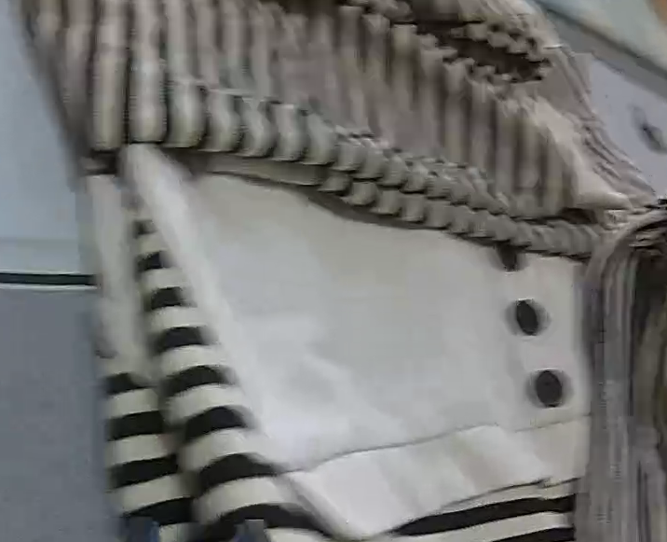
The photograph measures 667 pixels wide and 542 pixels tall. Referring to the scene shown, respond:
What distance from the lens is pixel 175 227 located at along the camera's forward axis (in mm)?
254

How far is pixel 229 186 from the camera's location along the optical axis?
11.63 inches

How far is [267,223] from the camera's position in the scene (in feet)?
0.973

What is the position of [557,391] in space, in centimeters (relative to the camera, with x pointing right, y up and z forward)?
(11.5, -5.7, 34.2)

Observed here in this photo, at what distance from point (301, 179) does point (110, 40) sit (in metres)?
0.105

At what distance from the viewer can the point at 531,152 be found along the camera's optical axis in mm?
404

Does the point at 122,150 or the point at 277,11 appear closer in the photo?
the point at 122,150

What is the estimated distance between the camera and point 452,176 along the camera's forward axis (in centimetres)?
36.4

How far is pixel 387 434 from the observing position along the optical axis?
272 mm

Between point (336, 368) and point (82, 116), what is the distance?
0.484 ft

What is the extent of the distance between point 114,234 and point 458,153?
0.211 metres

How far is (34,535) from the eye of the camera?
0.195m

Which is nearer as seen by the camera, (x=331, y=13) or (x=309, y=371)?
(x=309, y=371)

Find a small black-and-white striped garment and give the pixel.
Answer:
(294, 117)

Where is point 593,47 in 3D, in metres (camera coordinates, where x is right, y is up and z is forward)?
(0.322, 0.275, 0.784)

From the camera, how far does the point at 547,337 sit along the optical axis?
1.179 ft

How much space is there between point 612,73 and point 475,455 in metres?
0.635

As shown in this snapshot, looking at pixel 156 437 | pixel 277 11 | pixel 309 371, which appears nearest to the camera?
pixel 156 437
